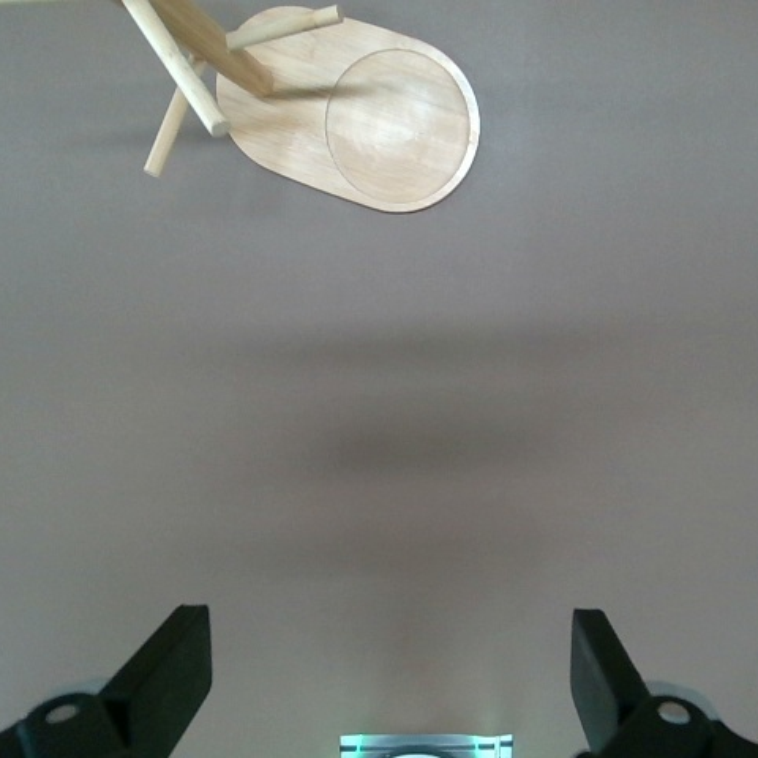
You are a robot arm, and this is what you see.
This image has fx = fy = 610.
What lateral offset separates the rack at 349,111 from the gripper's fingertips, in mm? left 58
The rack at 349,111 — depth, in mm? 498
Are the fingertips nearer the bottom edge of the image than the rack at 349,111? yes
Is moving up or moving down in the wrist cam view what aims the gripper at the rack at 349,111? up
